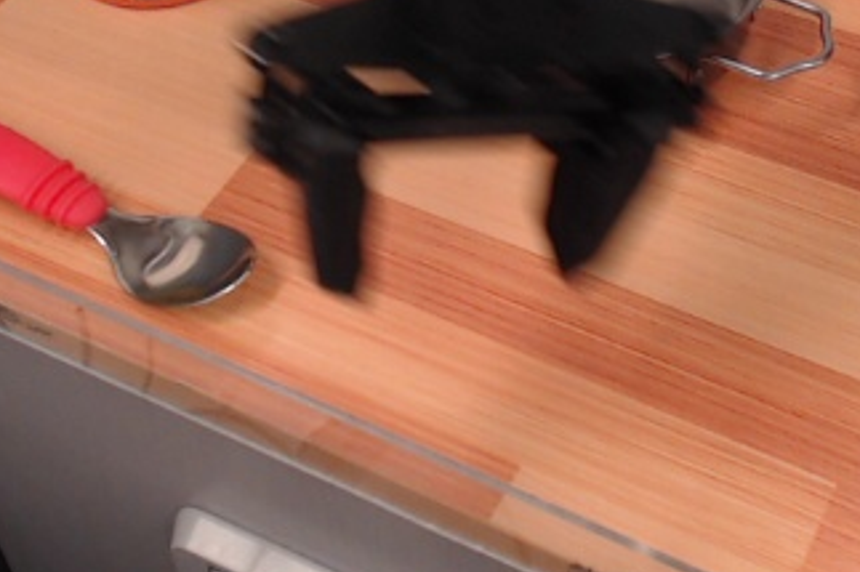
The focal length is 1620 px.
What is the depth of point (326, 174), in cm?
33.2
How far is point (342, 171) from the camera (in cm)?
33.2
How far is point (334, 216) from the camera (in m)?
0.341
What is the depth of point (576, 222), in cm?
37.3
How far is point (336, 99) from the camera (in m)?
0.331
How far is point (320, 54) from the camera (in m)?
0.320
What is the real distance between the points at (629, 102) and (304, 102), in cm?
7.0
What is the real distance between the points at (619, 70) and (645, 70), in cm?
0.7
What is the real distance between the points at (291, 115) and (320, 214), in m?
0.023
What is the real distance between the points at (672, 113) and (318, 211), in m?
0.078
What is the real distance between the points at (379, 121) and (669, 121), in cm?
6.2
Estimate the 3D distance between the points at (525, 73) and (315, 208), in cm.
5.3
